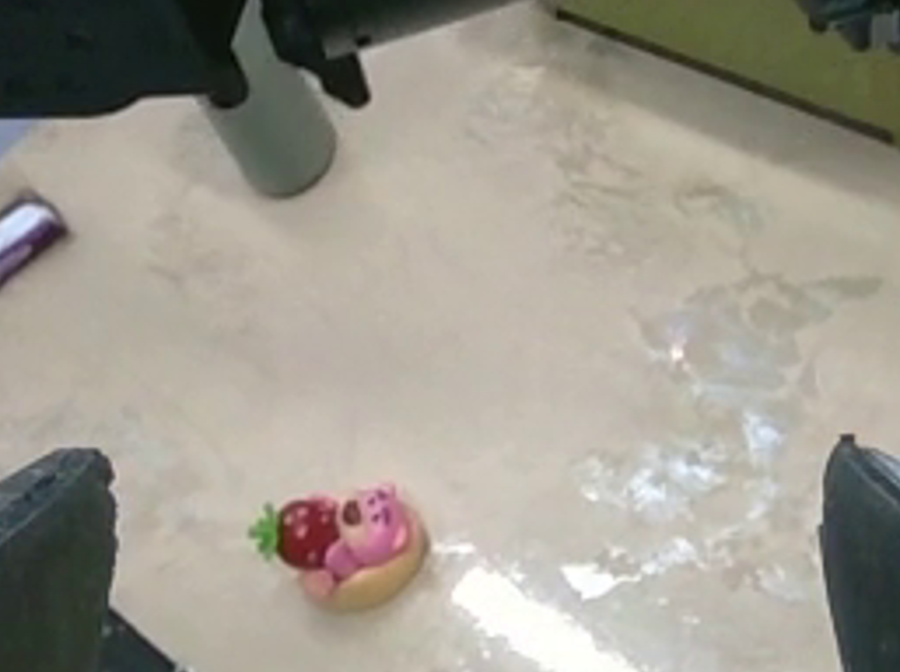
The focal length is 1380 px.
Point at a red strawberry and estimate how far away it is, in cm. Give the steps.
Pixel: (299, 530)
Edges: (250, 533), (337, 533)
Apparent size = 337 − 250 = 87 px
Physical size ≈ 4.0 cm
Distance from the camera = focal length × physical size ÷ apparent size = 1380 × 4.0 ÷ 87 = 63.4 cm
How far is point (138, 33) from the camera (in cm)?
27.7
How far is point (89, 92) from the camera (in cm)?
29.4
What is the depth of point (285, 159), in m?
0.798
